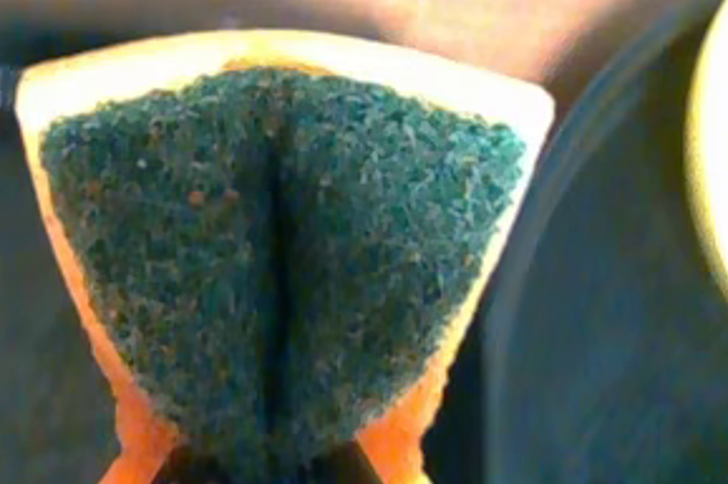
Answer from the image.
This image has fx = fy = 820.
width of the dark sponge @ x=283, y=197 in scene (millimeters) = 44
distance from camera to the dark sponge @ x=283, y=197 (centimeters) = 8
